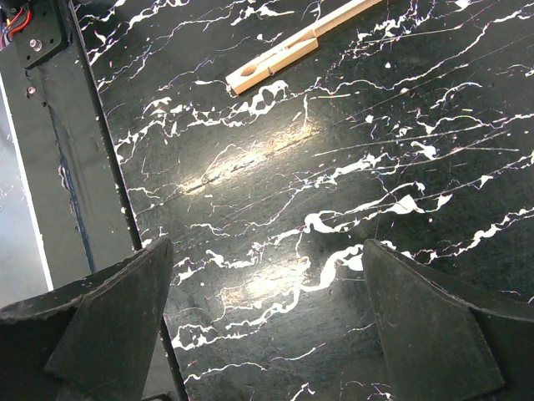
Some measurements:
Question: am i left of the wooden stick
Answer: Yep.

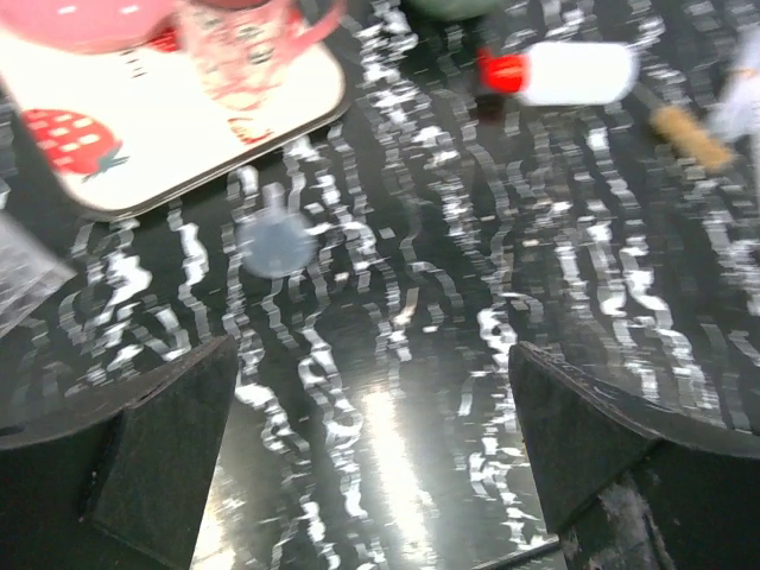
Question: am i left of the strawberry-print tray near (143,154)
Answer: Nope.

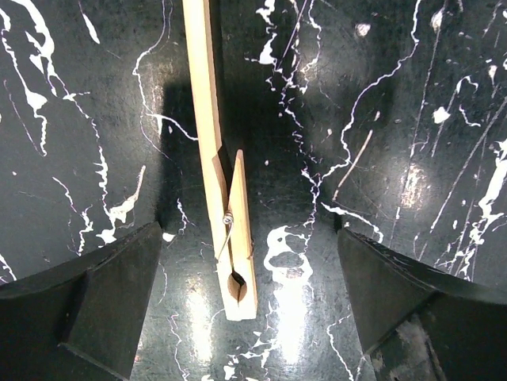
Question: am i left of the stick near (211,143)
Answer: Nope.

